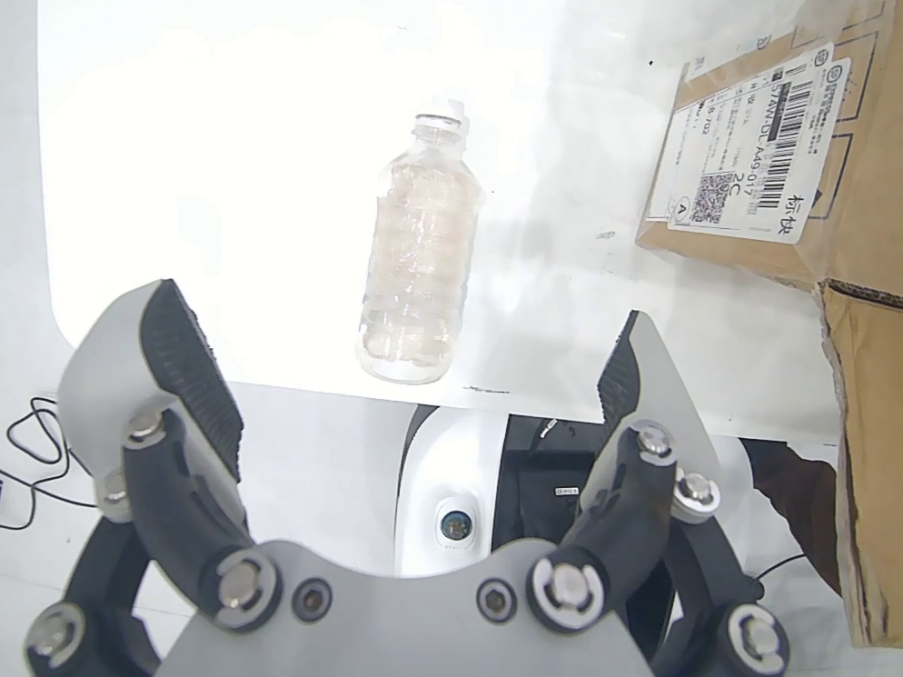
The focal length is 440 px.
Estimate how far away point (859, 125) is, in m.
0.15
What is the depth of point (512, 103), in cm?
29.7
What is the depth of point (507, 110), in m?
0.30
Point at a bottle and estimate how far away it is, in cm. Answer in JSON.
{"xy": [427, 194], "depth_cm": 26.3}
